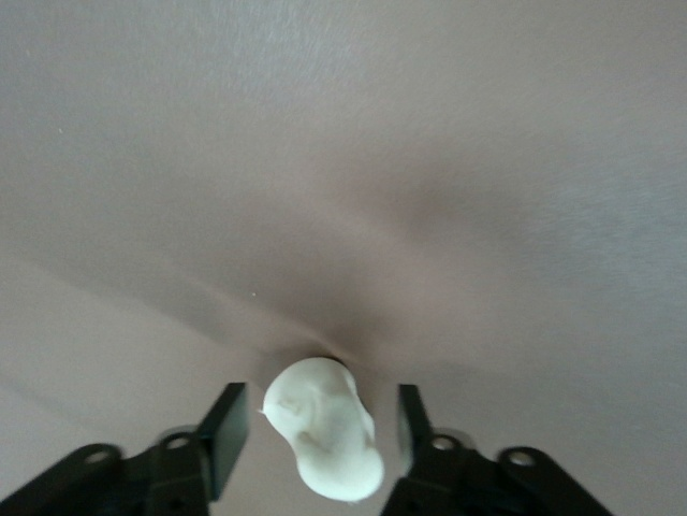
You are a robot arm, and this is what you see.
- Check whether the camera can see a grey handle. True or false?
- false
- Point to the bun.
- (322, 428)
